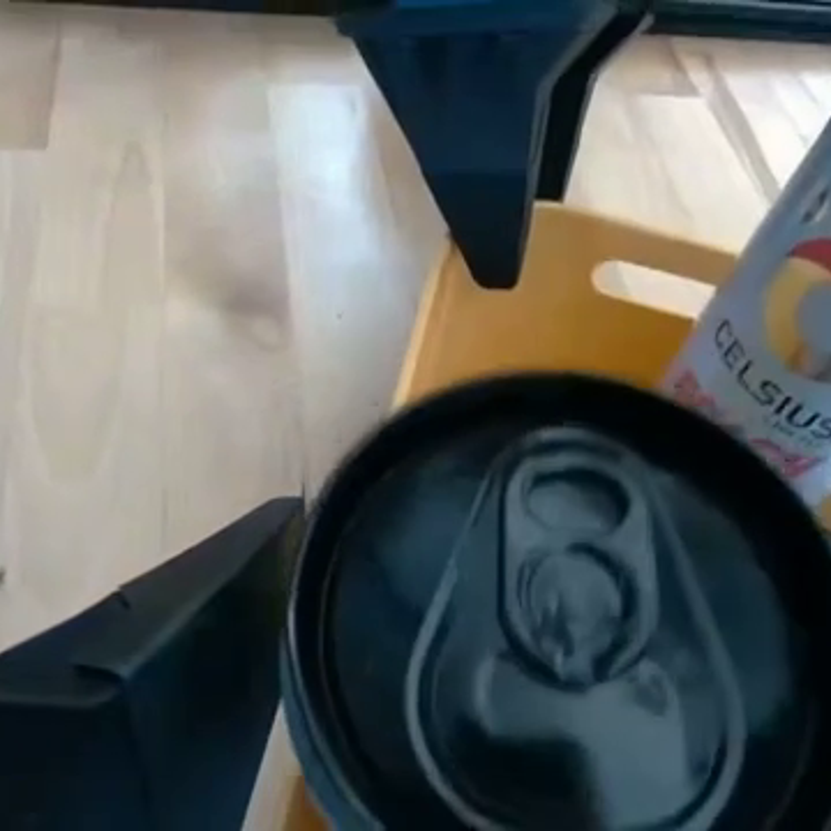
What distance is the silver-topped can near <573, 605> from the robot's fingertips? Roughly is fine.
0.03m
